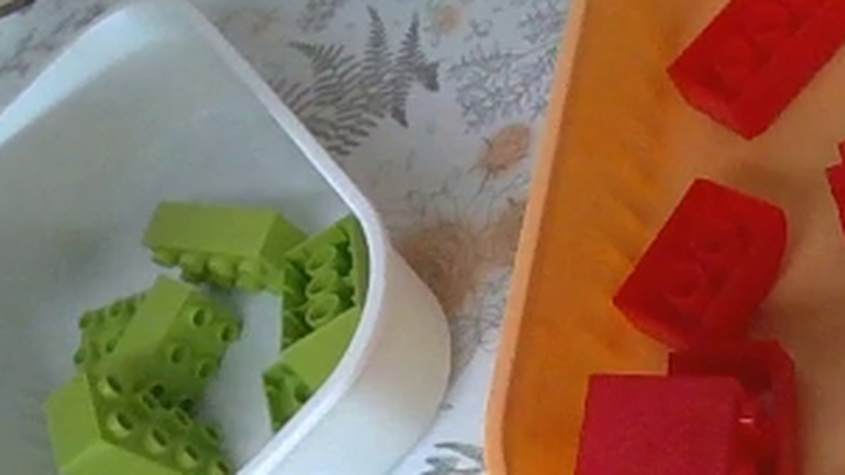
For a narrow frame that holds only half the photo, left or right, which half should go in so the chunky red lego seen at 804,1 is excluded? left
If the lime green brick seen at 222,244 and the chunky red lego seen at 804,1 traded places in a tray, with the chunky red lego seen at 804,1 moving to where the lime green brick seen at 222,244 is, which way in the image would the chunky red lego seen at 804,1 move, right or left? left
